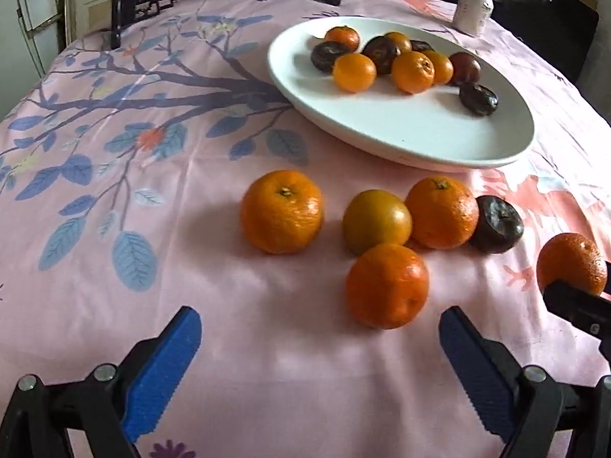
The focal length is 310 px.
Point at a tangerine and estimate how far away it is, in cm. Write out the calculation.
Location: (283, 207)
Edges: (240, 211), (323, 211)
Span in the image = 323 - 240 = 83 px
True span ≈ 4.2 cm
Distance from the camera = focal length × true span / span in the image = 310 × 4.2 / 83 = 15.7 cm
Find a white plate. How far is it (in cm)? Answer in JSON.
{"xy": [430, 131], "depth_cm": 23.9}
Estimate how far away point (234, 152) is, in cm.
21.1
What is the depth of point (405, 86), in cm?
25.4
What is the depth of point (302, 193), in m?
0.157
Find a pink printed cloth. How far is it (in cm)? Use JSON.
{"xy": [308, 434], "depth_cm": 11.6}
